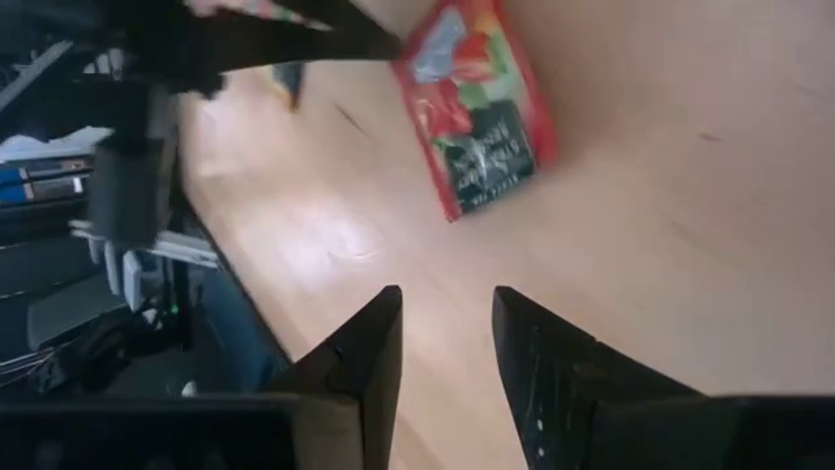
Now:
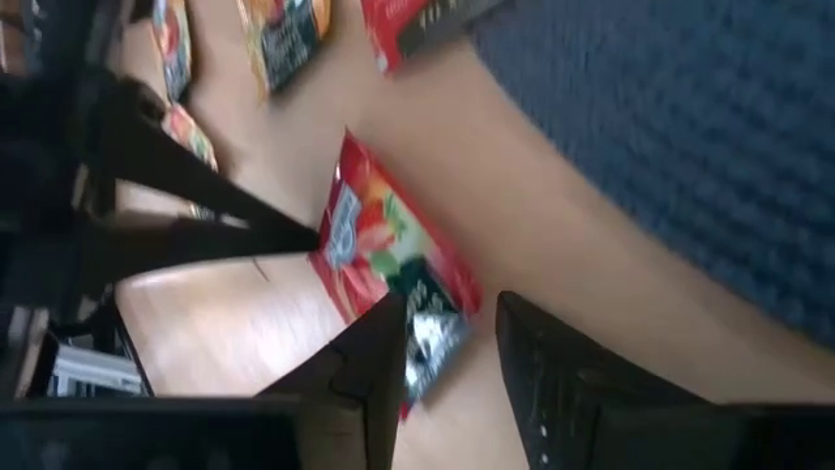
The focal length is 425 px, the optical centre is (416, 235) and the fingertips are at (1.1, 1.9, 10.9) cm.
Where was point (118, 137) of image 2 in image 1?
out of view
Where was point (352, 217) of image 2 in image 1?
[452, 42]
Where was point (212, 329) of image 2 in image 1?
[301, 205]
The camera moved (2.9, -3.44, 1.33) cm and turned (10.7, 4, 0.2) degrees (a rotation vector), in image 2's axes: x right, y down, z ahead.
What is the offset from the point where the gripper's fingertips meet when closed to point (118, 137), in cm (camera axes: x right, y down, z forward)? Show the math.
Match in image 1: out of view, so can't triangulate
Depth ≈ 12.0 cm
Right of the camera = (x - centre x) · depth / focal length = (118 - 416) · 12.0 / 425 = -8.4 cm
Down from the camera = (y - centre y) · depth / focal length = (137 - 235) · 12.0 / 425 = -2.8 cm
Offset = (right, down, depth) - fingertips = (-8.4, -2.8, 12.0) - (1.1, 1.9, 10.9) = (-9.5, -4.7, 1.1) cm
Would closing now pinch that exact spot? no
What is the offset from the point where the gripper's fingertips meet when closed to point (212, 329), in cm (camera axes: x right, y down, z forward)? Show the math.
Match in image 1: (301, 205)
Lens distortion: small
Without the rotation = (301, 205) rotated by (-10.7, -4, -0.2) degrees = (268, 285)
Disparity in x = 268 - 212 = 56 px
Pixels from centre = 268 - 416 = -148 px
Depth = (focal length · move right - pixels from centre · move ahead) / disparity = (425 · 2.9 - (-148) · 1.33) / 56 = (1232.5 - (-196.84)) / 56 = 1429.34 / 56 = 25.5 cm
Right of the camera = (x - centre x) · depth / focal length = (212 - 416) · 25.5 / 425 = -12.2 cm
Down from the camera = (y - centre y) · depth / focal length = (329 - 235) · 25.5 / 425 = 5.6 cm
Offset = (right, down, depth) - fingertips = (-12.2, 5.6, 25.5) - (1.1, 1.9, 10.9) = (-13.3, 3.7, 14.6) cm
Would closing now pinch that exact spot? no
